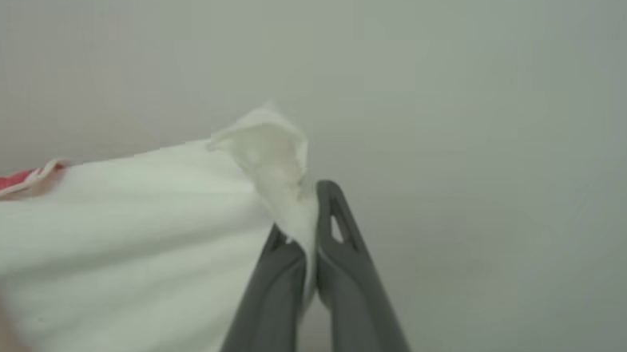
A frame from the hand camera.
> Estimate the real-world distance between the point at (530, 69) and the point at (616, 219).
142 mm
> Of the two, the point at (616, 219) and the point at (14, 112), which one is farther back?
the point at (616, 219)
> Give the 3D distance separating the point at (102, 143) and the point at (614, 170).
333 mm
